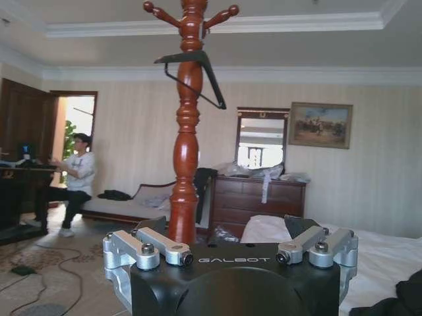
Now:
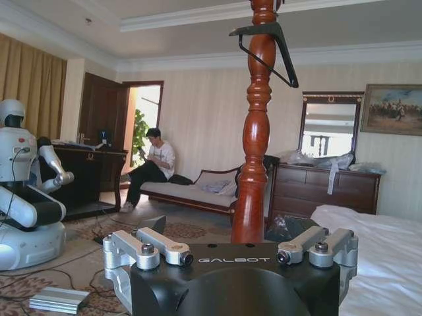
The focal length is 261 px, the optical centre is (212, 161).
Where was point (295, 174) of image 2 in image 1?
[233, 186]
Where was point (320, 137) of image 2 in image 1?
[255, 149]
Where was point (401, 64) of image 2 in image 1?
[318, 85]
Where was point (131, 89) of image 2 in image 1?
[60, 98]
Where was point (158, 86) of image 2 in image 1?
[91, 97]
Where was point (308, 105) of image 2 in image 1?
[242, 119]
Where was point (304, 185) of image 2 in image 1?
[241, 195]
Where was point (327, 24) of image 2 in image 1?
[256, 46]
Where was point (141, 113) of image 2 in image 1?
[72, 125]
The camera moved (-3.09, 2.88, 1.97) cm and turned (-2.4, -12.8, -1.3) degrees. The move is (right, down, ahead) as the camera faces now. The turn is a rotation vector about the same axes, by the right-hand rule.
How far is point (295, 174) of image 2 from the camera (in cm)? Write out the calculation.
In image 1: (233, 186)
Lens distortion: small
With the camera's turn undone = (233, 186) rotated by (2.4, 12.8, 1.3) degrees = (293, 177)
Disparity in y = 177 - 174 = 3 px, too small to triangulate
Depth ≈ 317.1 cm
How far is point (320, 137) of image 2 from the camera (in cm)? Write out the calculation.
In image 1: (255, 149)
Lens distortion: small
With the camera's turn undone = (255, 149) rotated by (2.4, 12.8, 1.3) degrees = (319, 139)
Disparity in y = 139 - 137 = 2 px, too small to triangulate
Depth ≈ 346.2 cm
